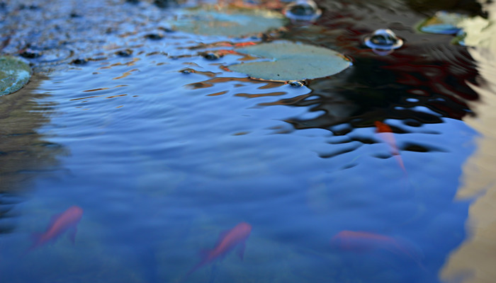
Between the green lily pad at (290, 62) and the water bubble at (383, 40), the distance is 15.7 centimetres.
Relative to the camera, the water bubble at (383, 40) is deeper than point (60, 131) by 19.1 centimetres.
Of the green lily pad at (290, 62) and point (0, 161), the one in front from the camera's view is point (0, 161).
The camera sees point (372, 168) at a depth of 48.5 centimetres.
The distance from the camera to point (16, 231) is 43.7 centimetres.
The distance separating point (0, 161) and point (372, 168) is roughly 34.1 centimetres.
